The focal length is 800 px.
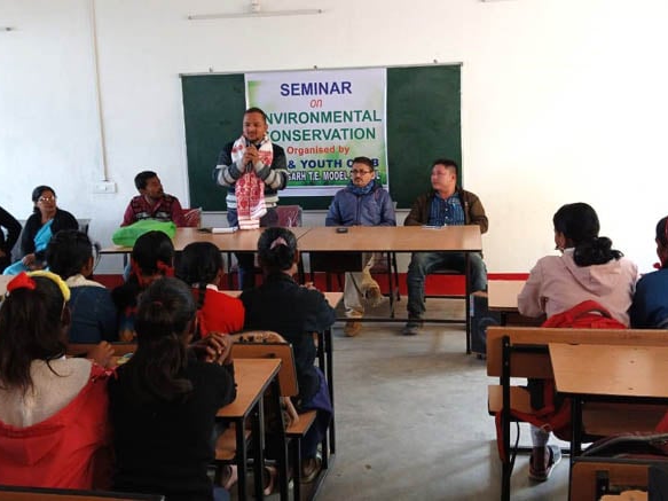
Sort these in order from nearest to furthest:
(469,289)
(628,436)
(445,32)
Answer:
(628,436) → (469,289) → (445,32)

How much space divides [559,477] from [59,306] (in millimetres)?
2153

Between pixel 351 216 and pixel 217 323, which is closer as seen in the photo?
pixel 217 323

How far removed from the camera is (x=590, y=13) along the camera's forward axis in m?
5.97

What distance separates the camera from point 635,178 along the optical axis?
20.1 feet

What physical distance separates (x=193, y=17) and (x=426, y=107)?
2.06 metres

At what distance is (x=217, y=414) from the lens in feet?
7.20

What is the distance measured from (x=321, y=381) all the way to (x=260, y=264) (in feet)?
1.71

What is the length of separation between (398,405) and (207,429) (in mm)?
2216

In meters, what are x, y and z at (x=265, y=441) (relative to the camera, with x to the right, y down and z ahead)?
(-0.25, 0.69, 2.91)

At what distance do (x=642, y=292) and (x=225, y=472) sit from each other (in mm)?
1677

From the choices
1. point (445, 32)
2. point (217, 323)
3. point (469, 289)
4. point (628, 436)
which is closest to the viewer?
point (628, 436)

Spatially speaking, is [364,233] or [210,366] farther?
[364,233]

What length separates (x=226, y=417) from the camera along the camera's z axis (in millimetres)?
2207

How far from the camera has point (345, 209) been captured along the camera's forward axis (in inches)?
240

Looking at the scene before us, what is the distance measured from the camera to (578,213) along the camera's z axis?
3209mm

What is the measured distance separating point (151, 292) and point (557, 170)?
4.74m

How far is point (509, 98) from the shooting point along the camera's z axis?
20.3 ft

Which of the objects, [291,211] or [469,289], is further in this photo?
[291,211]

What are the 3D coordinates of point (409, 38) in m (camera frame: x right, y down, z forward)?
(0.59, -1.66, 6.25)

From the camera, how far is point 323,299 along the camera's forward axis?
3.07 metres

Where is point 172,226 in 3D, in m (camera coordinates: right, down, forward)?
(-1.12, -0.17, 5.59)

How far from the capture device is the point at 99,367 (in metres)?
2.15
